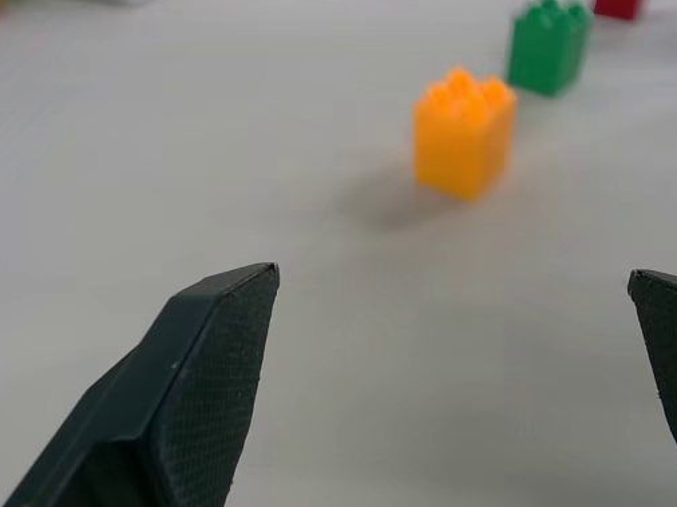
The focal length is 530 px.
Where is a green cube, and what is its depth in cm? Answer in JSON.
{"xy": [550, 32], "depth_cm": 26.8}
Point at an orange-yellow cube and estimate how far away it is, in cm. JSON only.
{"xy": [464, 115], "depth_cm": 20.3}
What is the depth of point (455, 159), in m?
0.215
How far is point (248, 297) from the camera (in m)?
0.085
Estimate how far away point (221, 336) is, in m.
0.073
